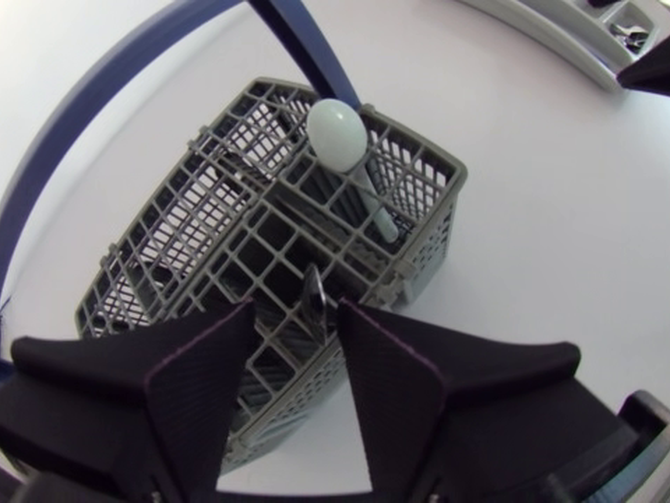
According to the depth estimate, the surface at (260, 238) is 5.4 in from the camera.
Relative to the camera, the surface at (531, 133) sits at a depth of 9.3 in.
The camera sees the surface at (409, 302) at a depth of 8.5 in.
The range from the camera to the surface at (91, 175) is 17.0 in.
